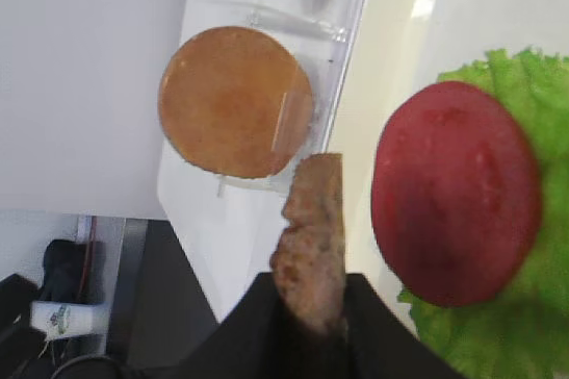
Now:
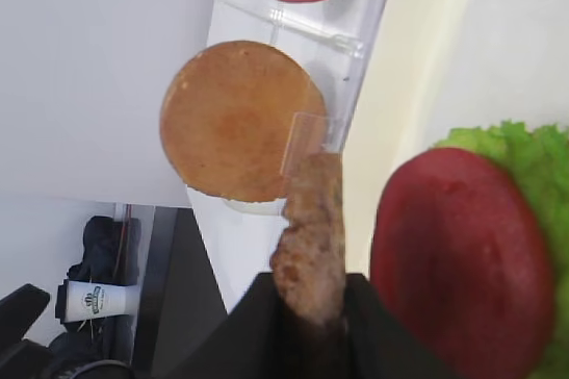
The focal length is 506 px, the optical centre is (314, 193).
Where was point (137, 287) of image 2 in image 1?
[106, 305]
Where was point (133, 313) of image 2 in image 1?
[102, 332]
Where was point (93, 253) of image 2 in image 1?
[54, 277]
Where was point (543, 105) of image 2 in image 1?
[515, 50]
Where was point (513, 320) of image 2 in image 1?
[505, 211]
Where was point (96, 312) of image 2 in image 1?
[62, 332]
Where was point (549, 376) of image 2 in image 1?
[538, 254]
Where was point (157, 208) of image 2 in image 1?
[127, 221]
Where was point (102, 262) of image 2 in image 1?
[64, 286]
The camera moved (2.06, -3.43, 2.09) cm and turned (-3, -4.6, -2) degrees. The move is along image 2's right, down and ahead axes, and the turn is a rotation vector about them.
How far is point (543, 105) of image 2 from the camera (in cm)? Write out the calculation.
Same point in image 1: (515, 50)
Lens distortion: small
Without the rotation = (515, 50) rotated by (3, 4.6, 2) degrees = (573, 23)
Shift in y = 23 − 105 = -82 px
Pixels from centre = 23 − 193 = -170 px
Depth = (focal length × move down − pixels from centre × move ahead) ÷ shift = (506 × (-3.43) − (-170) × 2.09) ÷ (-82) = (-1735.58 − (-355.3)) ÷ (-82) = -1380.28 ÷ (-82) = 16.8 cm
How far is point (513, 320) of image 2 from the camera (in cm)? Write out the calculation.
Same point in image 1: (505, 211)
Lens distortion: small
Without the rotation = (505, 211) rotated by (3, 4.6, 2) degrees = (552, 192)
Shift in y = 192 − 320 = -128 px
Pixels from centre = 192 − 193 = -1 px
Depth = (focal length × move down − pixels from centre × move ahead) ÷ shift = (506 × (-3.43) − (-1) × 2.09) ÷ (-128) = (-1735.58 − (-2.09)) ÷ (-128) = -1733.49 ÷ (-128) = 13.5 cm
